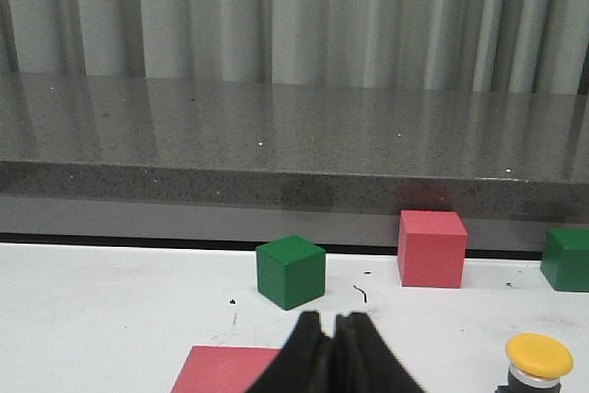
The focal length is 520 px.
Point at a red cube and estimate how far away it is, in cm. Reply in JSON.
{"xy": [431, 250], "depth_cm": 51.0}
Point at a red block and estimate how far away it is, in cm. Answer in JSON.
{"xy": [217, 387], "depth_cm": 29.1}
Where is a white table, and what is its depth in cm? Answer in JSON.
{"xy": [106, 318], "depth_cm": 46.2}
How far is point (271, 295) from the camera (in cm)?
49.0
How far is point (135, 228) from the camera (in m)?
0.595
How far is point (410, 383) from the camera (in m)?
0.088
